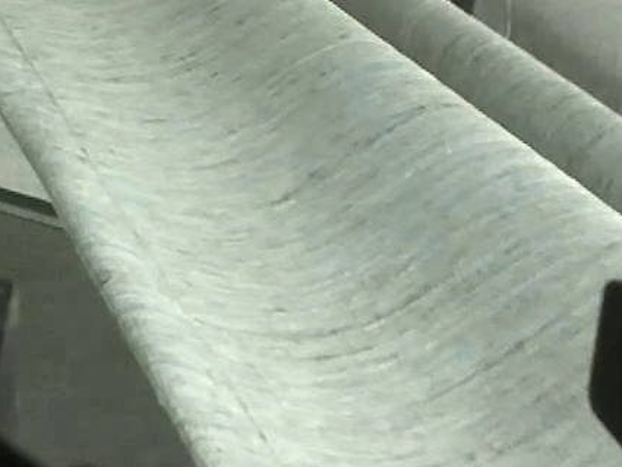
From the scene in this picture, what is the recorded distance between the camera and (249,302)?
405 millimetres

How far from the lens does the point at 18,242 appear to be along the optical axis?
150.2 cm

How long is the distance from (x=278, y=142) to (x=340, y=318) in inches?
5.03

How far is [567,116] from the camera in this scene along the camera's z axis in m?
0.632

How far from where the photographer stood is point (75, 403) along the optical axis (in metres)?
1.731

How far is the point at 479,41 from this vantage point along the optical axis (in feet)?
2.331

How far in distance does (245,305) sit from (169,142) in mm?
136

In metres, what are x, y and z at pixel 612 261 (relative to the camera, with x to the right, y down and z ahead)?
(0.103, 0.009, 0.409)

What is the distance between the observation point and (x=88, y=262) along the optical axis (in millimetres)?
371

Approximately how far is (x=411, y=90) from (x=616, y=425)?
1.199ft

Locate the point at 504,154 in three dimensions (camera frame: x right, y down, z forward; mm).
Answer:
(78, -34, 472)

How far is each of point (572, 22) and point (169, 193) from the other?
96.6cm

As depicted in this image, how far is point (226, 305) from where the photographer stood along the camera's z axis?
39.8cm

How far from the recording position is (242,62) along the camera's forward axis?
57.2 centimetres

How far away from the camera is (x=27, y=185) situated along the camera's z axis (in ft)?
4.878

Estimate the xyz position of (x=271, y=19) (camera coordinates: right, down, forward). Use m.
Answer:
(-0.022, -0.119, 0.600)
